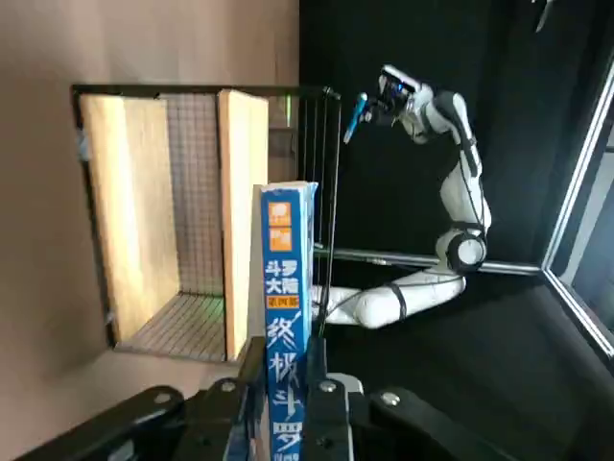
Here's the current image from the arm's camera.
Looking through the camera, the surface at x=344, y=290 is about 46 inches away.
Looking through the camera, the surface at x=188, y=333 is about 19 inches away.
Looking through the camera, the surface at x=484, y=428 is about 40 inches away.
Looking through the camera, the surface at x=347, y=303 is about 46 inches away.
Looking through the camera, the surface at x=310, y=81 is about 60 inches away.
